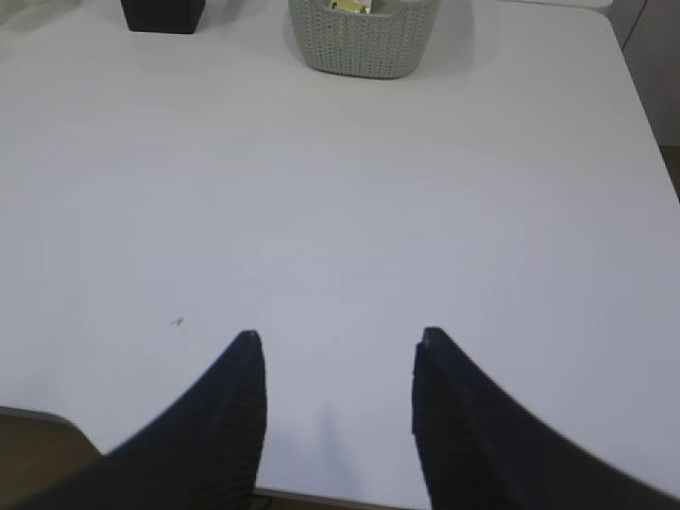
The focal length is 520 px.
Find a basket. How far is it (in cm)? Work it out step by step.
Location: (380, 43)
Edge pixels: (296, 39), (428, 39)
Size in the image = 428 − 296 = 132 px
Physical size ≈ 13.2 cm
Distance from the camera = focal length × physical size / size in the image = 520 × 13.2 / 132 = 52.0 cm
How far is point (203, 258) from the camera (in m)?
0.402
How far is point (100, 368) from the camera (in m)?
0.346
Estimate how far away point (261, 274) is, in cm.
39.4
